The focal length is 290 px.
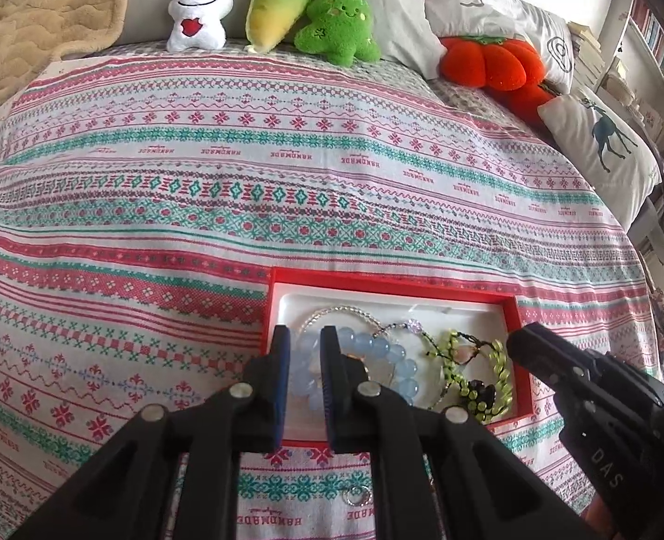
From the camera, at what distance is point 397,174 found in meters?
0.29

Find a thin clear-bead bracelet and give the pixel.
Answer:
(346, 313)

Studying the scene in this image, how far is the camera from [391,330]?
171mm

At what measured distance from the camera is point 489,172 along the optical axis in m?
0.33

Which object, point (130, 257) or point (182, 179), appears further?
point (182, 179)

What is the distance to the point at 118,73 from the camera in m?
0.23

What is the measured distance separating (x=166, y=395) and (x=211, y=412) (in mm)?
105

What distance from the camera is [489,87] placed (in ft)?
1.90

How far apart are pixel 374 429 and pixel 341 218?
18.1 cm

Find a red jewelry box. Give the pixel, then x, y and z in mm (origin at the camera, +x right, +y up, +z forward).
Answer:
[391, 284], at (36, -9, 170)

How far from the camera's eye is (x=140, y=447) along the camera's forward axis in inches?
1.89

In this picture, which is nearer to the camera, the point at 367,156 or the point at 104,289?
the point at 104,289

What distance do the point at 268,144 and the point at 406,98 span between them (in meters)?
0.22

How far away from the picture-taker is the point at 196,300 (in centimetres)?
17.7

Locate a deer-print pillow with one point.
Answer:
(602,142)

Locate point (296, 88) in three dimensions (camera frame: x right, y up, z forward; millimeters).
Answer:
(-38, 216, 293)

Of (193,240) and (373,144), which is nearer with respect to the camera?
(193,240)

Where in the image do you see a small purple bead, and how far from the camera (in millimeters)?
(413, 326), 176 millimeters

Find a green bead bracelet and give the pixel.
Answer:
[499, 365]

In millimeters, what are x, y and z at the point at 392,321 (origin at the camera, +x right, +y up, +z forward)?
(37, -32, 174)

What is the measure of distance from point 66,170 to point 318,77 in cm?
31.7

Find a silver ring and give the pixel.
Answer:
(357, 496)

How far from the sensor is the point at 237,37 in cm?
37.8
